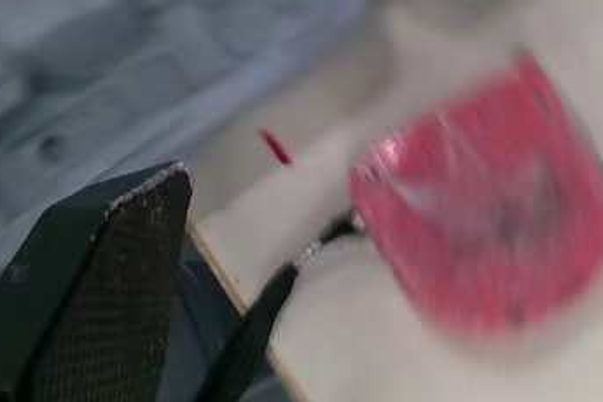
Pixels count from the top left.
teleop here, will the tape measure at (x=488, y=214) fit between the pads at 4 centimetres open? (Y/N)

N.

